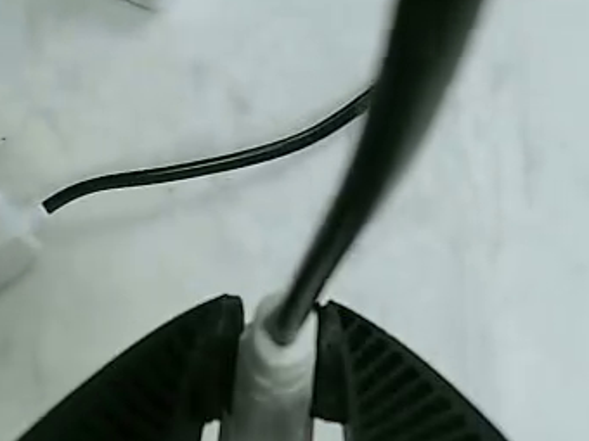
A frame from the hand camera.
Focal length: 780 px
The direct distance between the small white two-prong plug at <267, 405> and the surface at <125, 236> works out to 12 cm.
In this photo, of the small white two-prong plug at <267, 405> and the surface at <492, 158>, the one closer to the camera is the small white two-prong plug at <267, 405>.
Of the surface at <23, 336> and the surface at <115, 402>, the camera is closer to the surface at <115, 402>.
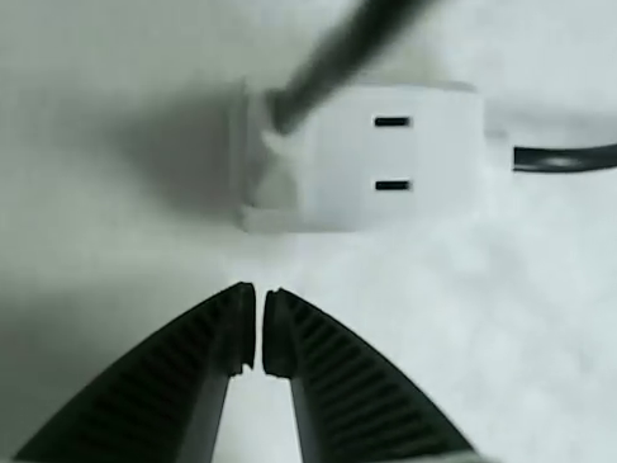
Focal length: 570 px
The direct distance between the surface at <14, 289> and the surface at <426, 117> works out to 11 cm.
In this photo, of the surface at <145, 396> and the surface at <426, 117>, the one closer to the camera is the surface at <145, 396>.
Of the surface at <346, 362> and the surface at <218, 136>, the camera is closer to the surface at <346, 362>.
